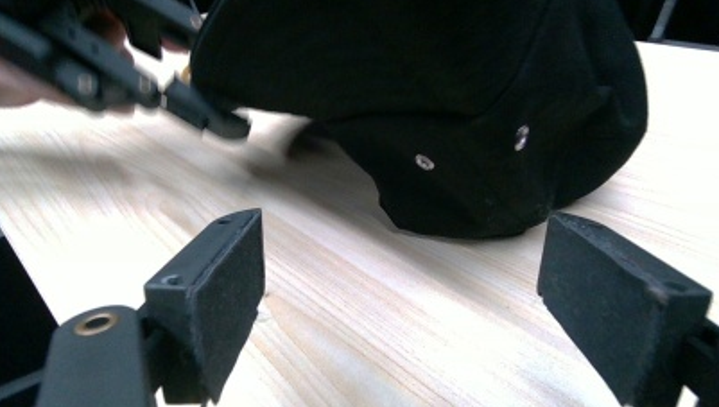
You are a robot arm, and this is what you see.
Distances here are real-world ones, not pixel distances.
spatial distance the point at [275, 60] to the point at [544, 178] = 0.132 m
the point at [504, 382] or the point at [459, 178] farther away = the point at [459, 178]
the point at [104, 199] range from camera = 0.242 m
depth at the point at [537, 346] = 0.149 m
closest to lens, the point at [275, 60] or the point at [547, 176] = the point at [275, 60]
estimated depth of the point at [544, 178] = 0.181 m
